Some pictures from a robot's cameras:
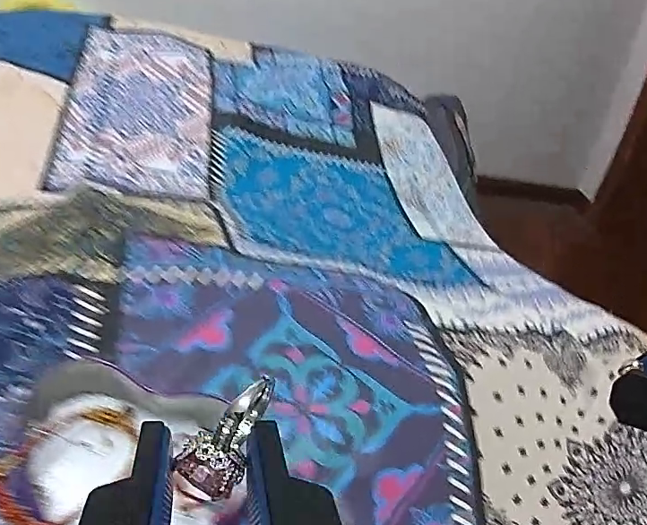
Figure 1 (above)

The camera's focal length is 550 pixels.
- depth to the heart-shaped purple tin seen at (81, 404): 214 millimetres
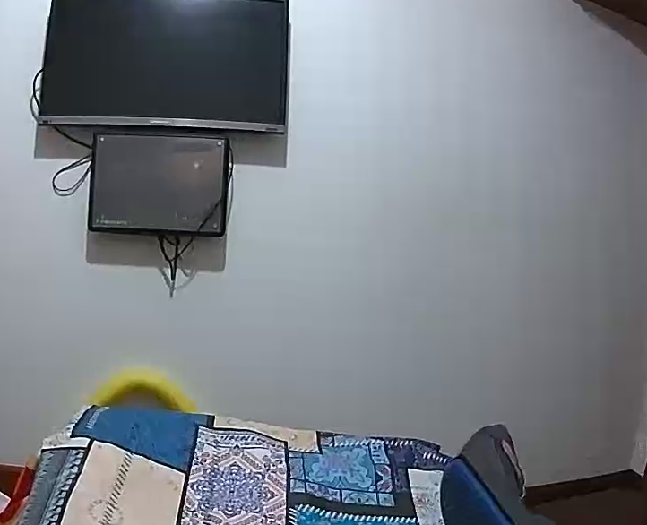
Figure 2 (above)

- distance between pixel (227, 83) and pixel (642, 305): 1862 millimetres
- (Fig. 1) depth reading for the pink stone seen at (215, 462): 114 millimetres
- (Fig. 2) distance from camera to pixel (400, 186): 1760 millimetres
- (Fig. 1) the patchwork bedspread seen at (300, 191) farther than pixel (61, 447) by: 409 millimetres
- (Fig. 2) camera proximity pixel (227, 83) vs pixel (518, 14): pixel (227, 83)
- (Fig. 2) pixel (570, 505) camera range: 1969 millimetres
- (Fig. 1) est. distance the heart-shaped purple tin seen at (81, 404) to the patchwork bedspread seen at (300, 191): 421 millimetres
